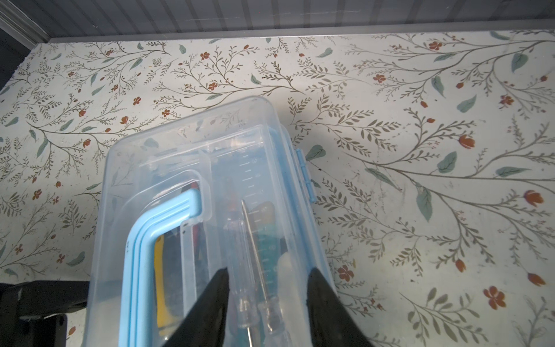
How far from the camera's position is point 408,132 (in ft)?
0.80

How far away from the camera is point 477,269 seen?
0.607 feet

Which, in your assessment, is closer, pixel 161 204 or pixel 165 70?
pixel 161 204

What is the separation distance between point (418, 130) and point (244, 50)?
29.6cm

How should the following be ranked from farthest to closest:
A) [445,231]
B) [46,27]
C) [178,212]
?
[46,27] → [445,231] → [178,212]

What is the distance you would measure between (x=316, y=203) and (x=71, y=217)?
0.36 m

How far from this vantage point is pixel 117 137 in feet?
1.09

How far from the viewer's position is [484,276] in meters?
0.18

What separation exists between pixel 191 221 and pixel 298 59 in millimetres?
293

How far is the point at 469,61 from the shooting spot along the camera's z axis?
26.1 cm

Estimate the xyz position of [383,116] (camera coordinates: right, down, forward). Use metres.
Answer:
(0.154, -0.065, 0.256)

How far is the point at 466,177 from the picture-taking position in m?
0.21

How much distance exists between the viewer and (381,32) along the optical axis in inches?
12.15

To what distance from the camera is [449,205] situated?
20.8 centimetres

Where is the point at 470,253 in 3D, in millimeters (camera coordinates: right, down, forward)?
(199, 77, 190)

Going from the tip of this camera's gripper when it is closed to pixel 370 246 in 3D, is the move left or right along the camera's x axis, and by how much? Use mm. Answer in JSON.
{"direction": "right", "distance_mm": 112}

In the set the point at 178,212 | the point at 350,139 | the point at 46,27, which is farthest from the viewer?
the point at 46,27

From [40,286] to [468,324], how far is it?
0.34 metres

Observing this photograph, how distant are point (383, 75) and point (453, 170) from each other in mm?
147

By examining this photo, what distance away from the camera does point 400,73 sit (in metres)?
0.27

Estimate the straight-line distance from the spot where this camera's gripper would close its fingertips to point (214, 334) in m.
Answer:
0.03

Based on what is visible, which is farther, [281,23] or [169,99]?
[281,23]

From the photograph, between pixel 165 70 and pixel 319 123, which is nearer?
pixel 319 123

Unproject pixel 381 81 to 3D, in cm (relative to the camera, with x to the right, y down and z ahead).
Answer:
(16.2, -11.6, 27.5)

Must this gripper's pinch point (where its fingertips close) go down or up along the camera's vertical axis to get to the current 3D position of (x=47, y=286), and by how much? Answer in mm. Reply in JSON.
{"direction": "down", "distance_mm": 28}

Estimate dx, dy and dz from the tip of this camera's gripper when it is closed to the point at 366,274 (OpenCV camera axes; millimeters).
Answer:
(103, 51, 106)
